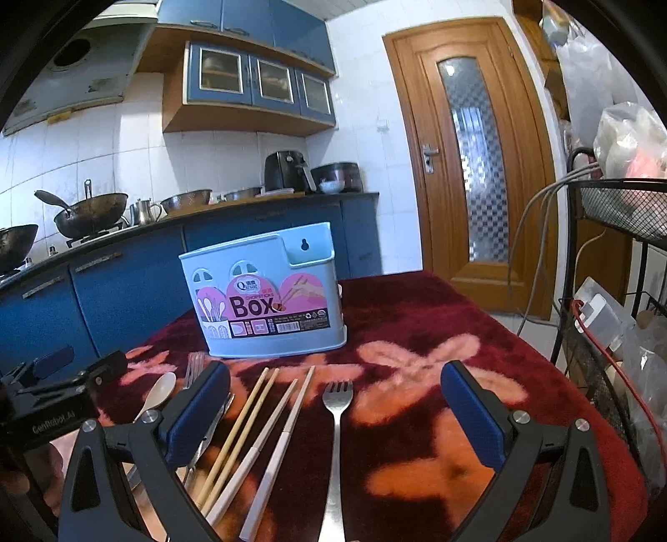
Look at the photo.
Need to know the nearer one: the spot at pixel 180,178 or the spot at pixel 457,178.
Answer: spot at pixel 180,178
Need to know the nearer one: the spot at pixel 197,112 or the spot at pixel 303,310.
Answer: spot at pixel 303,310
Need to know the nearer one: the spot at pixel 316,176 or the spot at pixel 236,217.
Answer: spot at pixel 236,217
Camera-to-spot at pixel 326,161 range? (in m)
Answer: 1.695
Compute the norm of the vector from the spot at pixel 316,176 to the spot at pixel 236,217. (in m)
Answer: 0.816
